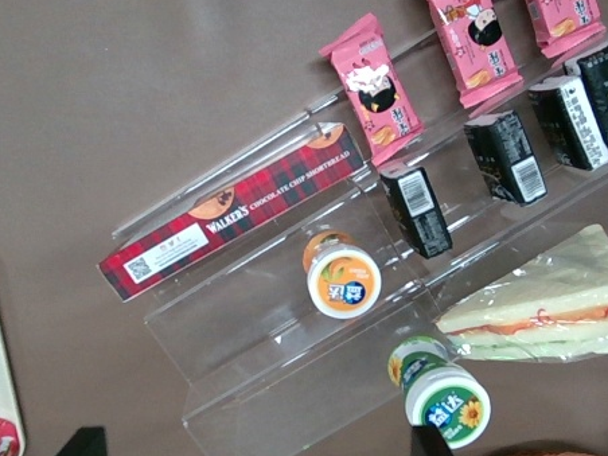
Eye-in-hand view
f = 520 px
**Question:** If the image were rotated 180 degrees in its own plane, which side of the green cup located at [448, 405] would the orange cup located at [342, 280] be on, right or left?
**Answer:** right

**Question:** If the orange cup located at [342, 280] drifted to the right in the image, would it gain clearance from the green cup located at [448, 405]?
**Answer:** no

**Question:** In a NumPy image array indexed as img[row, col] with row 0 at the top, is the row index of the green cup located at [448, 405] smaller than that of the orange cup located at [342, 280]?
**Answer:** no

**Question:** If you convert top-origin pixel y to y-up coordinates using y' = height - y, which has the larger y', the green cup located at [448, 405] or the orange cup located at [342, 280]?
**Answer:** the orange cup

